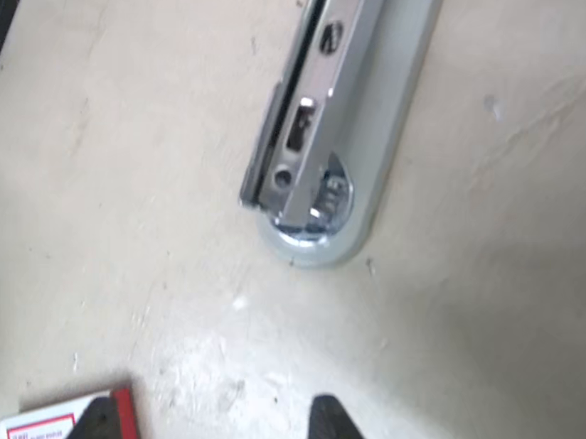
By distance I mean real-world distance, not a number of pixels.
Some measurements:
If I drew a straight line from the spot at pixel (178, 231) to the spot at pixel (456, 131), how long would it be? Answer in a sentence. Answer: The segment joining the spot at pixel (178, 231) and the spot at pixel (456, 131) has a length of 3.9 in.
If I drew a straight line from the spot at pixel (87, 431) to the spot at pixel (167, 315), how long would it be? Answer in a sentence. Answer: The segment joining the spot at pixel (87, 431) and the spot at pixel (167, 315) has a length of 3.8 in.
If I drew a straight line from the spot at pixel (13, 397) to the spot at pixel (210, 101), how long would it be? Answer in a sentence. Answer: The segment joining the spot at pixel (13, 397) and the spot at pixel (210, 101) has a length of 6.1 in.
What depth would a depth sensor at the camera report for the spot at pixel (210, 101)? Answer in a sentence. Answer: The z-distance from the camera to the spot at pixel (210, 101) is 6.8 in.
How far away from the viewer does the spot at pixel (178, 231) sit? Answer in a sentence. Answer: The estimated depth of the spot at pixel (178, 231) from the camera is 7.0 in.
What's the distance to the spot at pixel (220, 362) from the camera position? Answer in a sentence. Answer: The distance from the camera to the spot at pixel (220, 362) comes out to 6.7 in.
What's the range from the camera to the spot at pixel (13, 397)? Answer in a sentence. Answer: From the viewpoint of this photo, the spot at pixel (13, 397) is 8.3 in away.
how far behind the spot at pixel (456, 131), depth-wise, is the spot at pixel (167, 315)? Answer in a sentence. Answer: Relative to the spot at pixel (456, 131), the spot at pixel (167, 315) is further back by 1.4 in.
